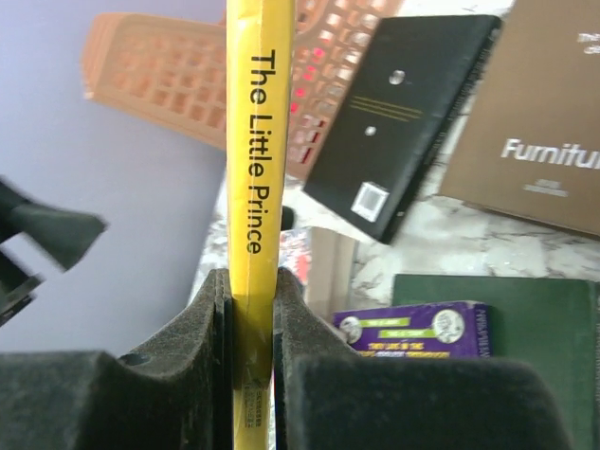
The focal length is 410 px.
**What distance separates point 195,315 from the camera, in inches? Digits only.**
3.8

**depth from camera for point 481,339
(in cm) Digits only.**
28.2

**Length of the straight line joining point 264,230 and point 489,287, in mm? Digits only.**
253

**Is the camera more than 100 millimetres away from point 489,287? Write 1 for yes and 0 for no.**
1

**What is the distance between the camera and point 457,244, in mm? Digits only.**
349

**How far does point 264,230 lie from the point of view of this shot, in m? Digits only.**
0.103

